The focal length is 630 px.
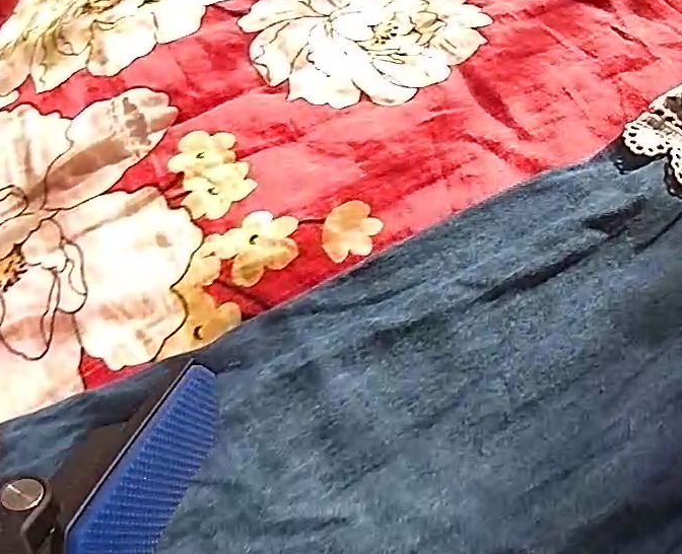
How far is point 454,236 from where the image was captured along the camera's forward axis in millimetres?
190

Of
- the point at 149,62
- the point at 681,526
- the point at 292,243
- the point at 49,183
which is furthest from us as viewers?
the point at 149,62

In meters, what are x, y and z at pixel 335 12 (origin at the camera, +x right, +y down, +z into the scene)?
(-0.006, -0.124, 0.279)

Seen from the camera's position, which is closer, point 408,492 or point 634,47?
point 408,492

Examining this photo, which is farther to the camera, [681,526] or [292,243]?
[292,243]

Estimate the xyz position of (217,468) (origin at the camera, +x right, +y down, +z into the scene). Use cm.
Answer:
(-3.5, 5.3, 16.5)

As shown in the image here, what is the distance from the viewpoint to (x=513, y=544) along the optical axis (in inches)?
5.60

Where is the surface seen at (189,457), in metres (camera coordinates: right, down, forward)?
(-0.027, 0.032, 0.105)

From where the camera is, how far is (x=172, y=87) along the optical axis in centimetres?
26.0

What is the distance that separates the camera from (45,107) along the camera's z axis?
26.7cm

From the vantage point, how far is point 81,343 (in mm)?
202

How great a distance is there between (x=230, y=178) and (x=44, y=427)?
0.373 feet

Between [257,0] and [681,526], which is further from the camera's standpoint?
[257,0]

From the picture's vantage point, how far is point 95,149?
246 millimetres

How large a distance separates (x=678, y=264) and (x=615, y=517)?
81mm

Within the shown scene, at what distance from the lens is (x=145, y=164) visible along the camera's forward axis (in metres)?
0.238

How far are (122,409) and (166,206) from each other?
8.2 cm

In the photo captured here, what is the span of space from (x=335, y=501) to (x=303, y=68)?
181 mm

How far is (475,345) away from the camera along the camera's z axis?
0.170 meters

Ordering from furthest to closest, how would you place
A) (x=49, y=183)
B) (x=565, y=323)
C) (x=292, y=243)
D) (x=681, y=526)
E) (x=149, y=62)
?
1. (x=149, y=62)
2. (x=49, y=183)
3. (x=292, y=243)
4. (x=565, y=323)
5. (x=681, y=526)

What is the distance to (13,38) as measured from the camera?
31.2 cm

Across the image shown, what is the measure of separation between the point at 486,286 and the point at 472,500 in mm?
61

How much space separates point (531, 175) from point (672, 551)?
0.136m
